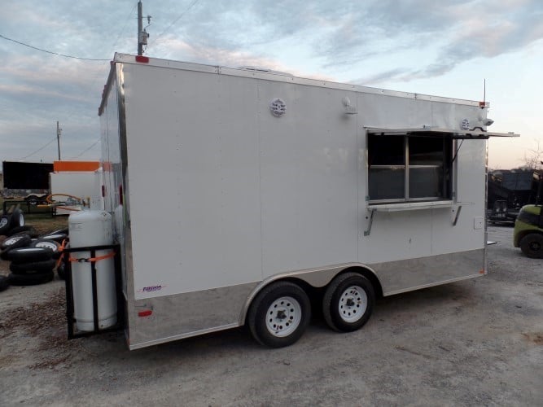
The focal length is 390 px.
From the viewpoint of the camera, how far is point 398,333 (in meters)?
4.84

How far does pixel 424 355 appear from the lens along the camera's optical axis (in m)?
4.25

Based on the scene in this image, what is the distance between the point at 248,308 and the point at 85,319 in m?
1.69

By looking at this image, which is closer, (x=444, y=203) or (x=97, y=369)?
(x=97, y=369)

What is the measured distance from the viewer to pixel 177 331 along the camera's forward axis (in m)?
3.85

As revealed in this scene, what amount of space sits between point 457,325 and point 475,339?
442 mm

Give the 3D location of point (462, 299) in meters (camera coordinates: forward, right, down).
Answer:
(6.15, 3.04, 1.53)

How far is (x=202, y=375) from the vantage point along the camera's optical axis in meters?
3.85

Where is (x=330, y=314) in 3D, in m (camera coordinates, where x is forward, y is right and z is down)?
(4.71, 0.72, 1.35)

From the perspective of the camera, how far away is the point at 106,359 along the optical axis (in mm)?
4199

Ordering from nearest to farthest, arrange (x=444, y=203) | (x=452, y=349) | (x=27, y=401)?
(x=27, y=401) → (x=452, y=349) → (x=444, y=203)

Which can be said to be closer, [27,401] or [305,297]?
[27,401]

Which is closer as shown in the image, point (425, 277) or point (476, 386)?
point (476, 386)

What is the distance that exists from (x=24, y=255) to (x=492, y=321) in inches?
297

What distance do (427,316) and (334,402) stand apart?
8.62ft

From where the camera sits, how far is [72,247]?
398 centimetres

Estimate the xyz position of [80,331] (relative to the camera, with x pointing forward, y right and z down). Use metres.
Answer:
(4.27, -2.10, 1.41)

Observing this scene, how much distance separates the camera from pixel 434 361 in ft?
13.5

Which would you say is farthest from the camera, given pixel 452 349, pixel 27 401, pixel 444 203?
pixel 444 203

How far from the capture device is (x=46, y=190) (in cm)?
2673

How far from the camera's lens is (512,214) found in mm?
15211

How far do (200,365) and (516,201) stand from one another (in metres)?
17.2

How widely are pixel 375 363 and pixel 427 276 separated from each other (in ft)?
6.26
